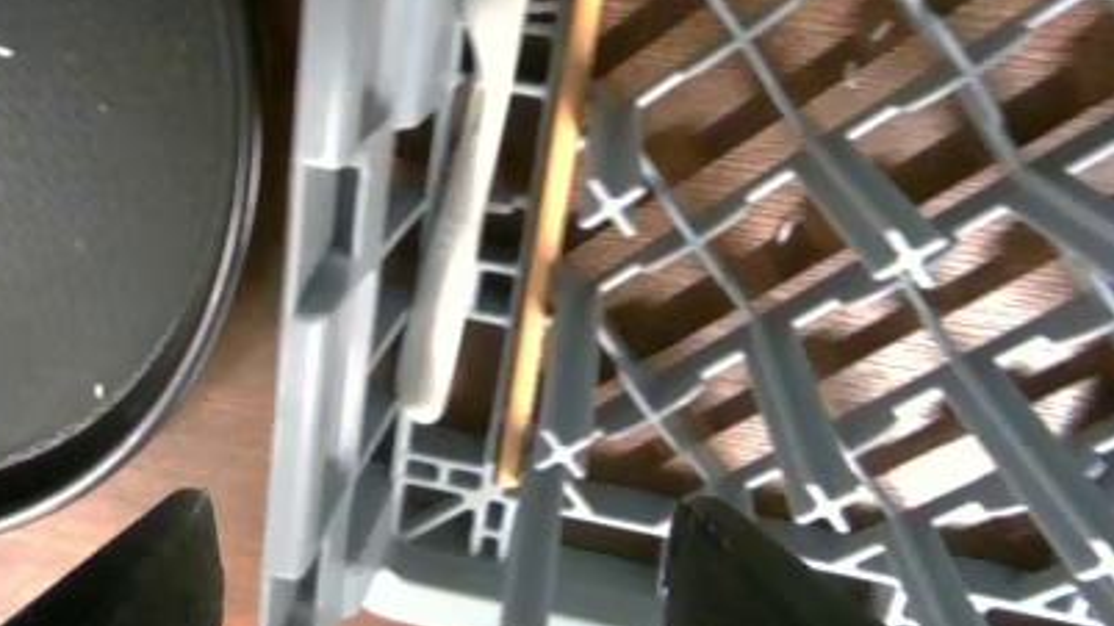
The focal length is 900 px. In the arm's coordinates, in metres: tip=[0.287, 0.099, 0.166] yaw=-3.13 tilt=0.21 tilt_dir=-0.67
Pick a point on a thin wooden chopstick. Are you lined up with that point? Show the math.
Thin wooden chopstick: pixel (558, 170)
Spot straight below the gripper: (542, 178)
Error right in the picture: about 0.004 m
Error up in the picture: about 0.003 m
Picture right, in the arm's axes = (cos(yaw), sin(yaw)) = (cos(-3.13), sin(-3.13)) = (-1.000, -0.012)
Picture up, in the arm's axes = (-sin(yaw), cos(yaw)) = (0.012, -1.000)
Move = error right * picture right + error up * picture up = 0.004 * (-1.000, -0.012) + 0.003 * (0.012, -1.000) = (-0.004, -0.003) m
Goal = tip + move = (0.287, 0.099) + (-0.004, -0.003) = (0.283, 0.096) m
Distance to move = sqrt((-0.004)^2 + (-0.003)^2) = 0.005 m
Lined up (within 0.02 m)? 0.005 < 0.02, so yes
